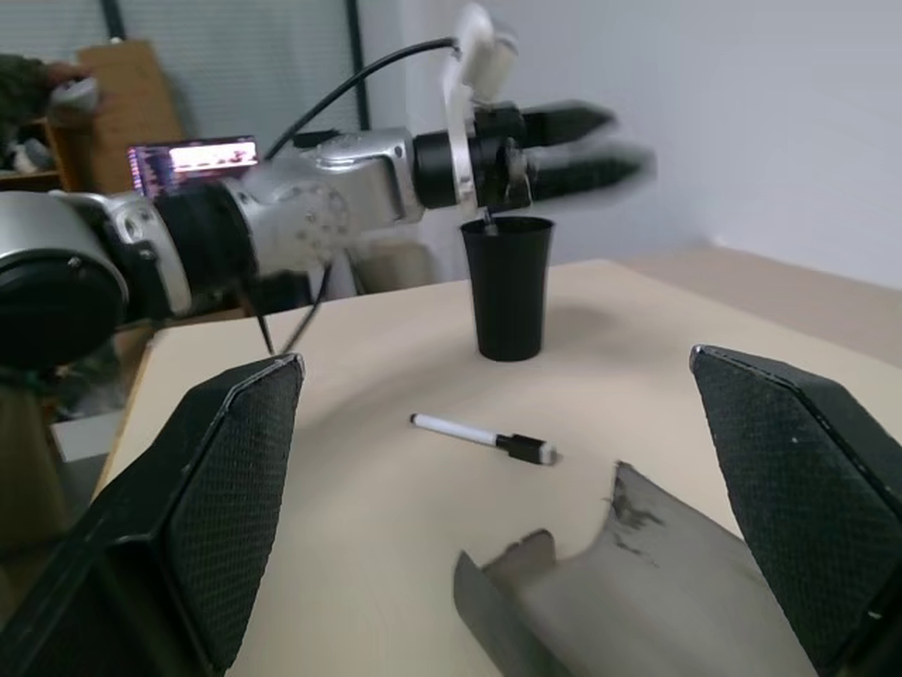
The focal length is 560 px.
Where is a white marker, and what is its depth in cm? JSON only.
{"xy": [530, 450], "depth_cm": 35.3}
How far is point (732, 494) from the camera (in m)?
0.089
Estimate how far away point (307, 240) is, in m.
0.327
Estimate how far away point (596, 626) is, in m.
0.238
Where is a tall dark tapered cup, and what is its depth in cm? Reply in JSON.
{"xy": [505, 325], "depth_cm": 48.6}
